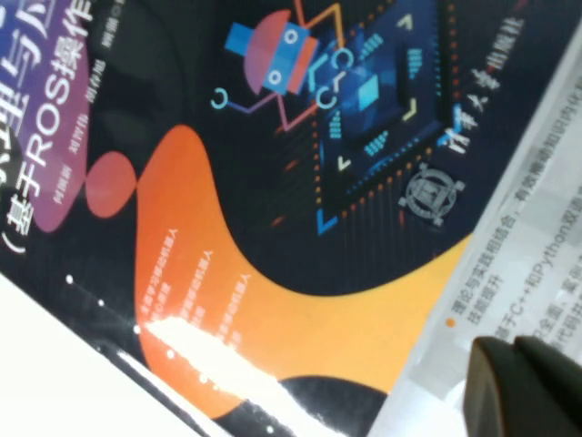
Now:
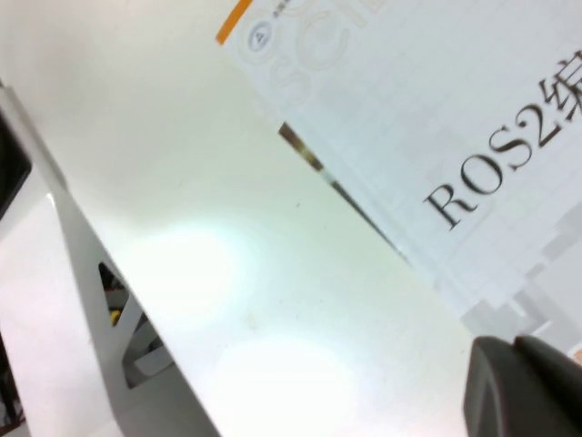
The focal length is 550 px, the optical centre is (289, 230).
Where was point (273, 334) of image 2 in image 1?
out of view
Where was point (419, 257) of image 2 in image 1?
out of view
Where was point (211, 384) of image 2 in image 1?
out of view
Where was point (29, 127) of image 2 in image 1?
out of view
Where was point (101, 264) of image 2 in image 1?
out of view
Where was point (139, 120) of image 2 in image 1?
out of view
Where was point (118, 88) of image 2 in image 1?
out of view
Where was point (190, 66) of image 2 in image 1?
out of view
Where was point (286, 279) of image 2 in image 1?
out of view
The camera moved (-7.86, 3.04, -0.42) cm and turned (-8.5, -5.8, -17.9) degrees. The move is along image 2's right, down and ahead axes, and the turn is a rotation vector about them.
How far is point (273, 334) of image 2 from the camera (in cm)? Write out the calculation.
Match in image 1: out of view, so can't triangulate
Depth by eye ≈ 28.7 cm
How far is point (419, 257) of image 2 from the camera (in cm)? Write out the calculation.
Match in image 1: out of view, so can't triangulate
Depth by eye ≈ 23.7 cm
